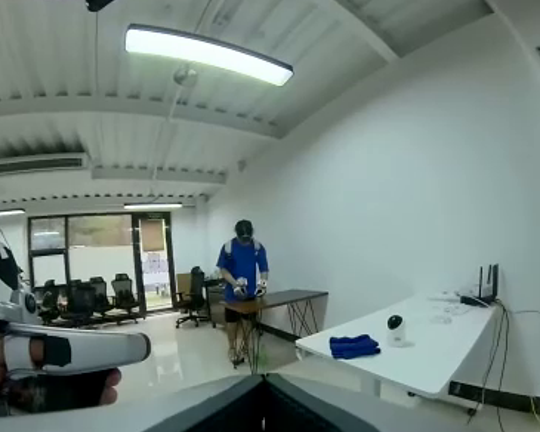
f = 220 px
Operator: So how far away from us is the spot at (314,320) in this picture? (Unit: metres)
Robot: 2.12
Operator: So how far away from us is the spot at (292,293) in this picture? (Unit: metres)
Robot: 2.22
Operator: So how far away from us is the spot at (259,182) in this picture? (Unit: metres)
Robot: 3.27
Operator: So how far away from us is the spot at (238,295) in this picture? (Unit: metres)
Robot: 2.04
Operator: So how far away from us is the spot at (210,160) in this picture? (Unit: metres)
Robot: 3.67
